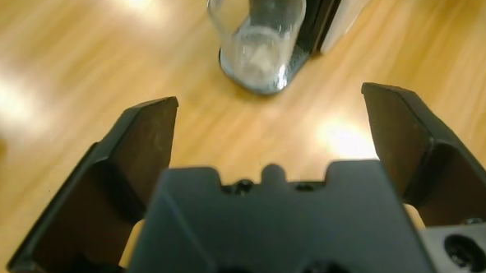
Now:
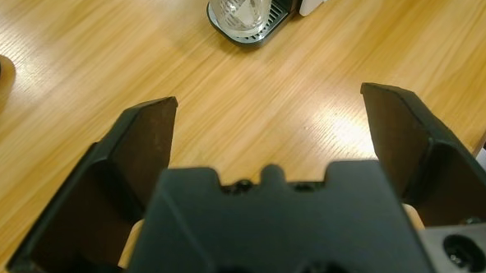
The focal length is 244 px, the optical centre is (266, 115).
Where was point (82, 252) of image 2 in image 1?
on the gripper
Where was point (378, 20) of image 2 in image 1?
[405, 48]
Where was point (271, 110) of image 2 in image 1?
[302, 164]
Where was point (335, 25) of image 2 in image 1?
[359, 58]
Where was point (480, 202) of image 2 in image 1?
on the gripper
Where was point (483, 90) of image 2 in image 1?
out of view
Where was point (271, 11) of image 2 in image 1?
[291, 53]
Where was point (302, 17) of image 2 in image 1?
[322, 55]
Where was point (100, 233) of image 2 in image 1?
on the gripper
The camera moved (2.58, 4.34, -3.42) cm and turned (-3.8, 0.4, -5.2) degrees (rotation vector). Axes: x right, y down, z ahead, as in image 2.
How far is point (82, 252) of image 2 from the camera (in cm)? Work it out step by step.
Match in image 1: it moves with the camera, so can't triangulate
Depth by eye ≈ 6.6 cm
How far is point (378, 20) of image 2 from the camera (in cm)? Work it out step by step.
Match in image 1: (405, 48)
Lens distortion: small
With the camera's turn undone = (405, 48) rotated by (3.8, -0.4, 5.2) degrees = (412, 44)
Shift in x = 412 - 378 = 34 px
Pixels from centre = 412 - 266 = 146 px
Depth = (focal length * move right - pixels from centre * move ahead) / shift = (244 * 2.58 - 146 * (-3.42)) / 34 = (629.52 - (-499.32)) / 34 = 1128.84 / 34 = 33.2 cm
